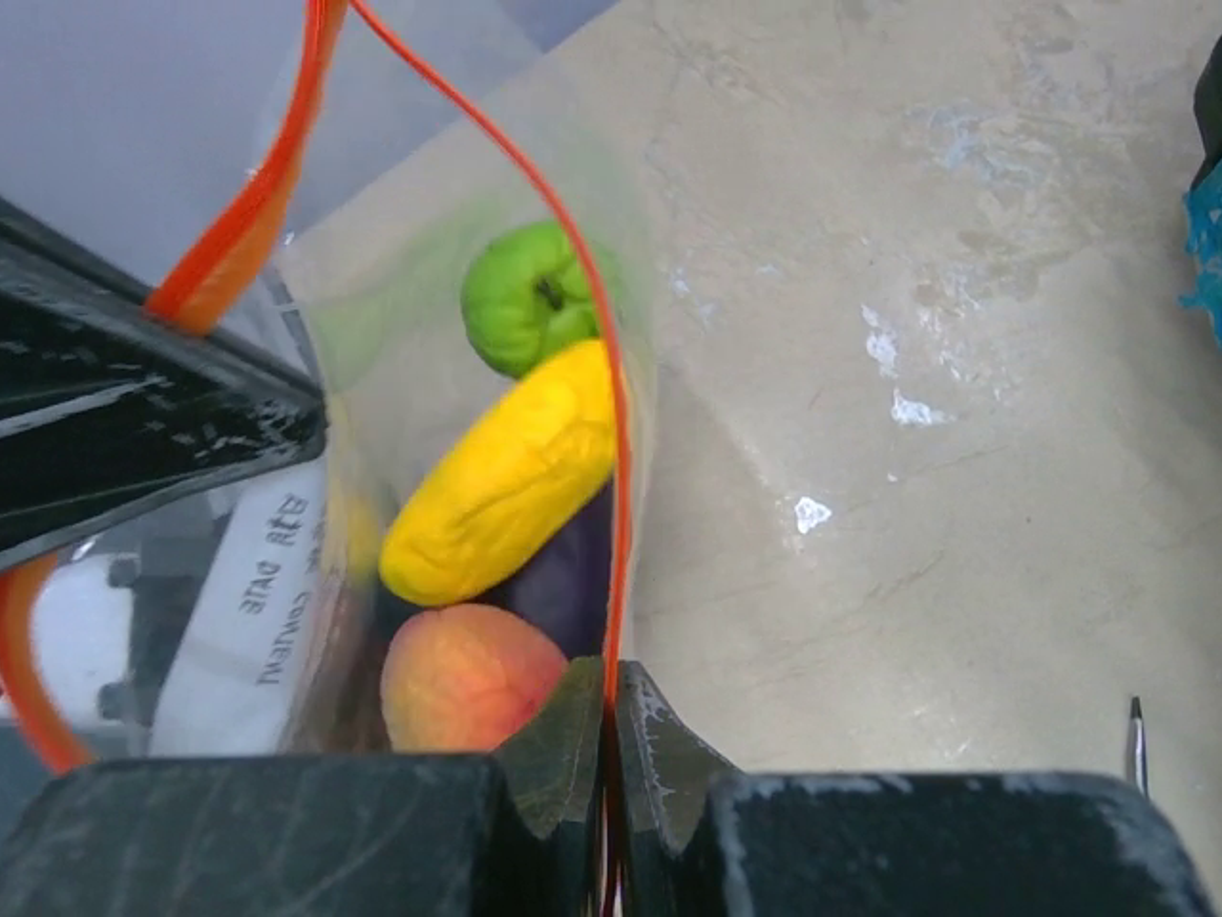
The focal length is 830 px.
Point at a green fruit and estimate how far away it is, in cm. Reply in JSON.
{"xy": [529, 295], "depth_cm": 31.1}
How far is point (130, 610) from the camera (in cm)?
30.0
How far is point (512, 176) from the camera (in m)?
0.50
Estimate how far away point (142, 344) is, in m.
0.14
